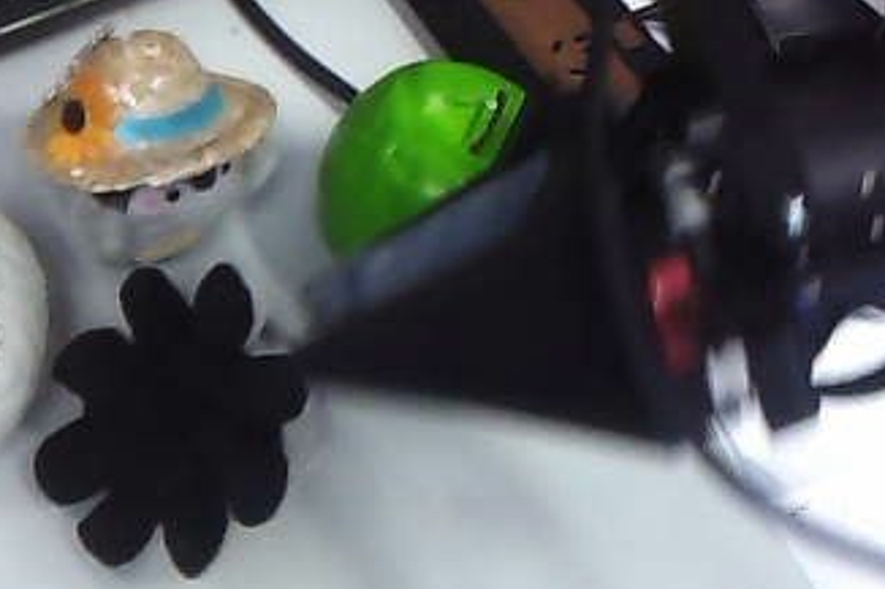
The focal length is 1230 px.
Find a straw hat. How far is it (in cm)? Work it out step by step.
Location: (134, 118)
Edges: (67, 79), (210, 164)
Size in pixels = sqrt((210 - 67)^2 + (164 - 79)^2) = 166 px
Physical size ≈ 4.8 cm
Distance = focal length * physical size / size in pixels = 1230 * 4.8 / 166 = 35.6 cm
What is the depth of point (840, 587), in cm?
45.8
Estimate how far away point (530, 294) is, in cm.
25.2
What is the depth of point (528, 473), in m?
0.420
